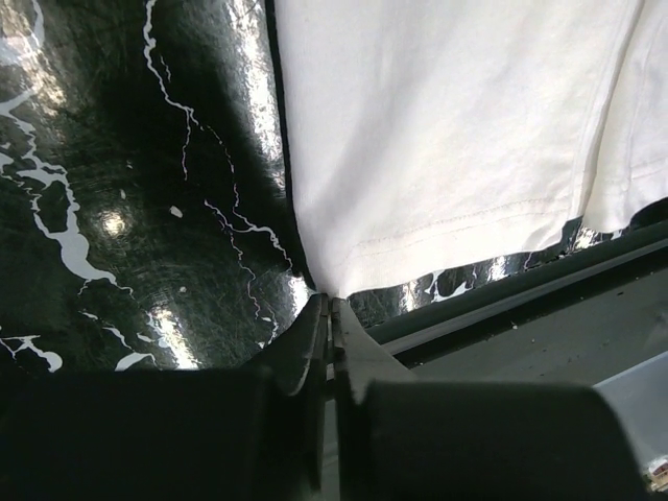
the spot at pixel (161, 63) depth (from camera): 0.099 meters
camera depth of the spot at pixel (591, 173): 0.178 meters
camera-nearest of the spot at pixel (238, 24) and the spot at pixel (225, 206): the spot at pixel (238, 24)
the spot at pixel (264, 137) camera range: 0.120 meters
